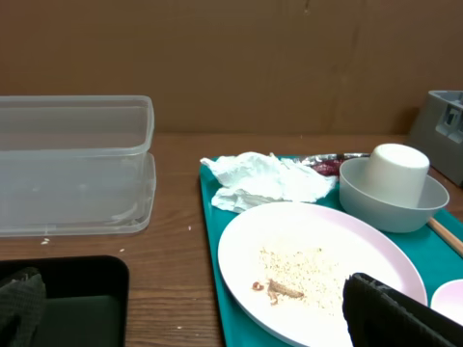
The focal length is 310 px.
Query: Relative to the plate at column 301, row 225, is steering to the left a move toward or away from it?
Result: away from
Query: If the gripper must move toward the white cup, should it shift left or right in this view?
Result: right
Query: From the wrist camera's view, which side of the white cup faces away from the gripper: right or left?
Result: right
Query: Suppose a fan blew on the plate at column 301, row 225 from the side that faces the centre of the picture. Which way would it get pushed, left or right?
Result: right
